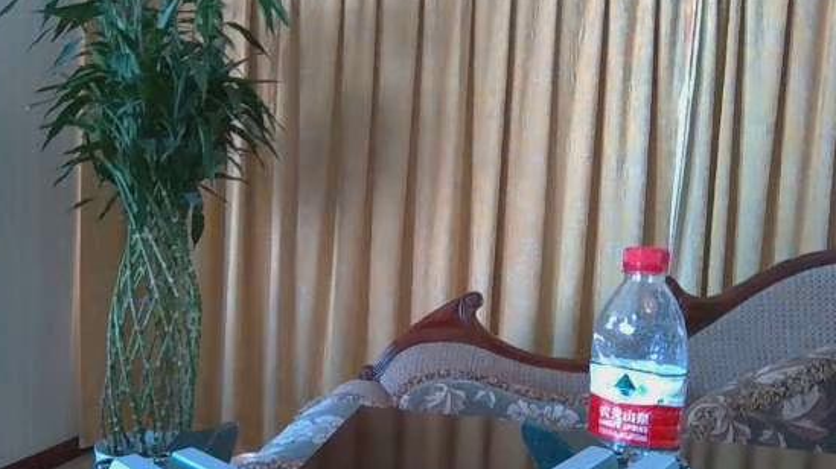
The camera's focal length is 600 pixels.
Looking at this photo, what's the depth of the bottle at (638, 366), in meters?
0.44 m.
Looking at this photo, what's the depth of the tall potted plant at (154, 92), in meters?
1.80 m.
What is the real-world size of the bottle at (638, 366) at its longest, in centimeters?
15 cm.
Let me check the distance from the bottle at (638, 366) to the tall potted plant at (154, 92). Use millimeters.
1720 mm.
